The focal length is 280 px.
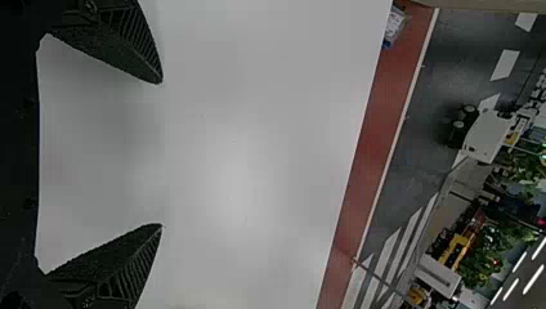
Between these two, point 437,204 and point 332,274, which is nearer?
point 332,274

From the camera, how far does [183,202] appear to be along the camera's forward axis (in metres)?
0.24

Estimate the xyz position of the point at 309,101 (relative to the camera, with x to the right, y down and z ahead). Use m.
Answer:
(0.040, -0.058, 0.307)

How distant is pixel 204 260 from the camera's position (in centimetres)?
29.1

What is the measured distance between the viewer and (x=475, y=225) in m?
8.96

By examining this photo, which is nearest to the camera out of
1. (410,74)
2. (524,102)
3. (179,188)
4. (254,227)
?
(179,188)

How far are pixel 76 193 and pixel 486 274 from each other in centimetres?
1024.4

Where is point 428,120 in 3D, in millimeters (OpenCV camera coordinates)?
(1887, -403, 3377)

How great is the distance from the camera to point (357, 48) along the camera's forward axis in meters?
0.33

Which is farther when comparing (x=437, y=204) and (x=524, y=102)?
(x=524, y=102)

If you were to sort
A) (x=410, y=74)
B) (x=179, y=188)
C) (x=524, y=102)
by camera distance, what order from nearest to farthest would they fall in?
(x=179, y=188), (x=410, y=74), (x=524, y=102)

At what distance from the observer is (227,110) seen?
235 mm

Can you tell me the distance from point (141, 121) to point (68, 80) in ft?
0.15

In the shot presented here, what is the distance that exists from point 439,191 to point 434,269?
2.16m

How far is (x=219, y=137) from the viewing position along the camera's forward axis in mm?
241

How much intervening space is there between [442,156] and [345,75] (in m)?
5.14

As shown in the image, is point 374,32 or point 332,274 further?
point 332,274

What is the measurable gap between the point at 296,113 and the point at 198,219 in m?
0.15

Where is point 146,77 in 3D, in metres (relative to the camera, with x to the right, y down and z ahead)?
(-0.080, -0.048, 0.176)

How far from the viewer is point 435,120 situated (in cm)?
361.0

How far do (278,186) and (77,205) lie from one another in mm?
201

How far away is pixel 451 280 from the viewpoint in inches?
246.23

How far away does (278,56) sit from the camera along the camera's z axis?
0.25 metres
